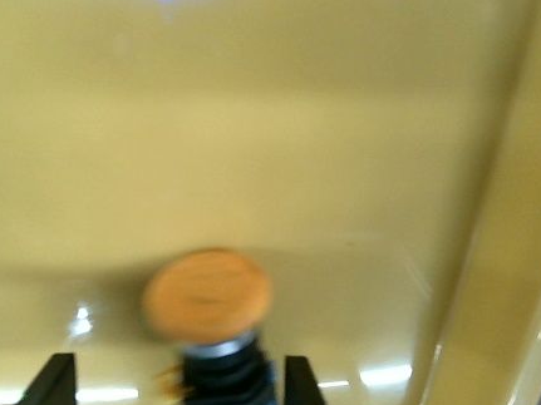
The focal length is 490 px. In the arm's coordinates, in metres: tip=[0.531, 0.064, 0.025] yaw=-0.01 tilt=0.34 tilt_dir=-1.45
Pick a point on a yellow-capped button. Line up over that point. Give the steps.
Yellow-capped button: at (211, 307)
Spot straight below the gripper: (184, 376)
Error right in the image ≈ 0.010 m
Error up in the image ≈ 0.028 m
Image right, in the arm's axes = (cos(yaw), sin(yaw)) = (cos(-0.01), sin(-0.01)) = (1.000, -0.010)
Image up, in the arm's axes = (-sin(yaw), cos(yaw)) = (0.010, 1.000)
Move = error right * image right + error up * image up = 0.010 * (1.000, -0.010) + 0.028 * (0.010, 1.000) = (0.010, 0.028) m
New position = tip + move = (0.531, 0.064) + (0.010, 0.028) = (0.541, 0.092) m
Distance to move = sqrt(0.010^2 + 0.028^2) = 0.030 m
Lined up to begin with (within 0.02 m)? 0.030 >= 0.02, so no
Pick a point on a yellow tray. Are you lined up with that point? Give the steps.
Yellow tray: at (190, 87)
Spot straight below the gripper: (184, 376)
Error right in the image ≈ 0.005 m
Error up in the image ≈ 0.094 m
Image right, in the arm's axes = (cos(yaw), sin(yaw)) = (cos(-0.01), sin(-0.01)) = (1.000, -0.010)
Image up, in the arm's axes = (-sin(yaw), cos(yaw)) = (0.010, 1.000)
Move = error right * image right + error up * image up = 0.005 * (1.000, -0.010) + 0.094 * (0.010, 1.000) = (0.006, 0.094) m
New position = tip + move = (0.531, 0.064) + (0.006, 0.094) = (0.537, 0.158) m
Distance to move = sqrt(0.006^2 + 0.094^2) = 0.094 m
Lined up (within 0.02 m)? 0.094 >= 0.02, so no
